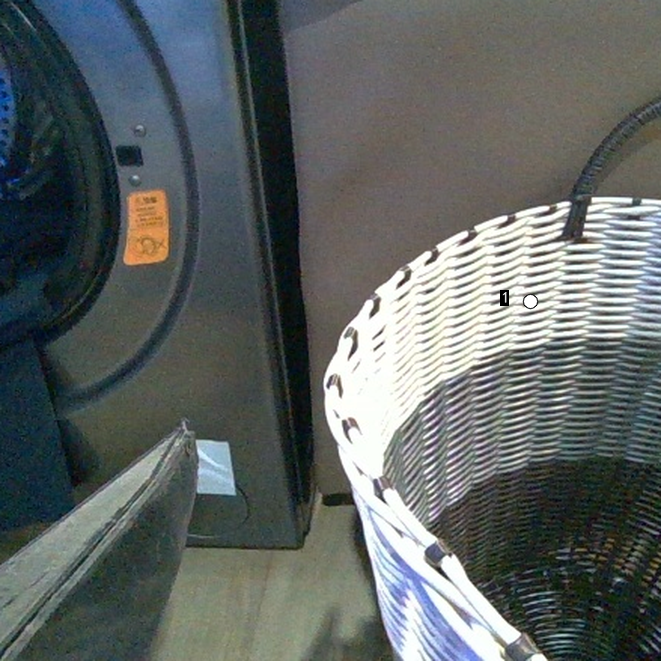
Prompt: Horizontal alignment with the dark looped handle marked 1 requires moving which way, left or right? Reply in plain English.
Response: Looks like right.

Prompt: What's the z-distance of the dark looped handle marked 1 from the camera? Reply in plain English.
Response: It's roughly 0.440 metres from the lens.

